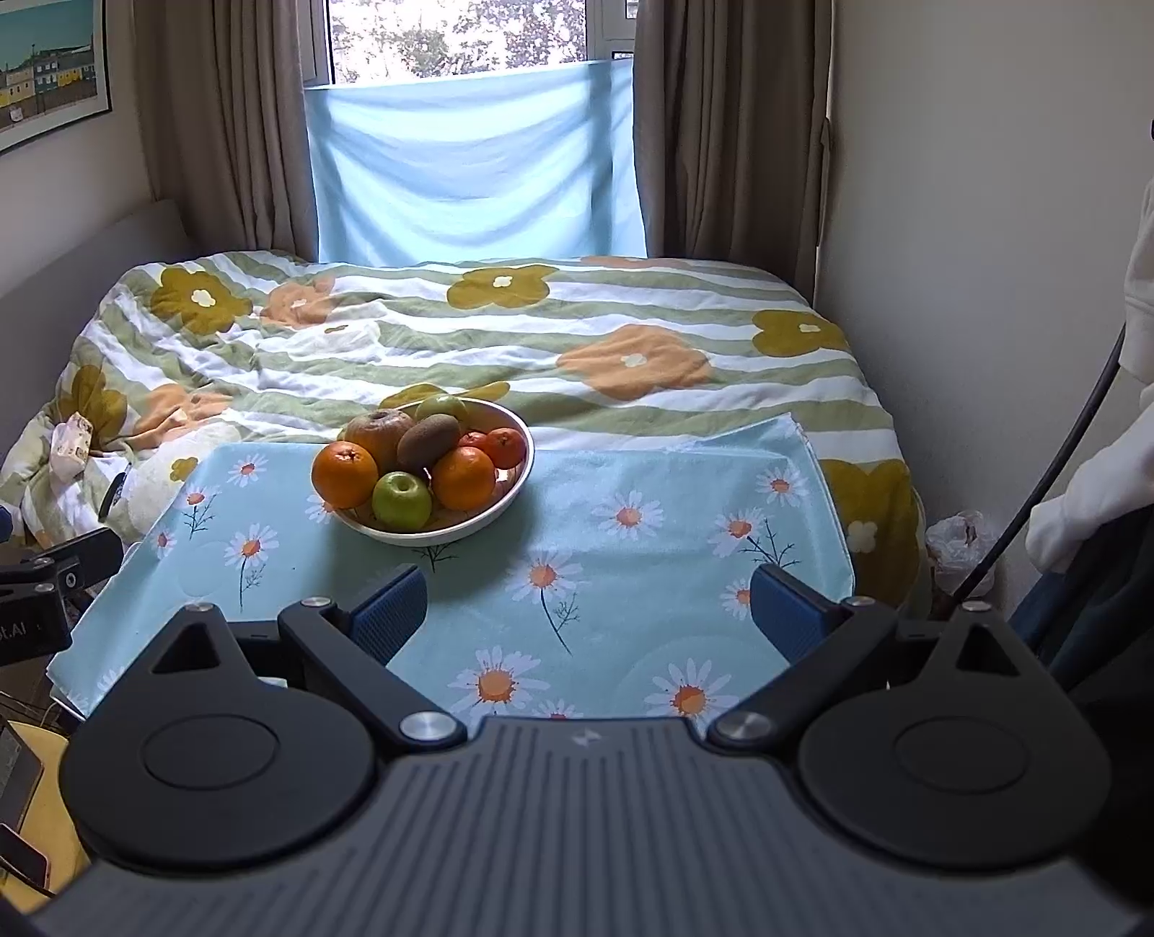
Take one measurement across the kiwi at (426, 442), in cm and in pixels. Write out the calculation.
True span ~ 6.7 cm
Endpoints: (399, 466), (455, 418)
Span in the image = sqrt((455 - 399)**2 + (466 - 418)**2) = 74 px
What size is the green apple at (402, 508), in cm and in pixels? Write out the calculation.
True span ~ 5.3 cm
Endpoints: (402, 471), (402, 533)
Span in the image = 533 - 471 = 62 px
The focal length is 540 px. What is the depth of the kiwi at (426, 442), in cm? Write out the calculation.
Distance = focal length * true span / span in the image = 540 * 6.7 / 74 = 48.9 cm
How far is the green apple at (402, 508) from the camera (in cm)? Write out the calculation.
Distance = focal length * true span / span in the image = 540 * 5.3 / 62 = 46.2 cm
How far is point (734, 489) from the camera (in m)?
0.502
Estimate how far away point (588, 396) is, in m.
0.924
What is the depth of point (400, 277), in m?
1.364
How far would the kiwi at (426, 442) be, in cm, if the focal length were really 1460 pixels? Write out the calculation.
Distance = focal length * true span / span in the image = 1460 * 6.7 / 74 = 132.2 cm
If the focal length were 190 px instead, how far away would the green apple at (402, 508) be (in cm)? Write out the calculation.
Distance = focal length * true span / span in the image = 190 * 5.3 / 62 = 16.2 cm
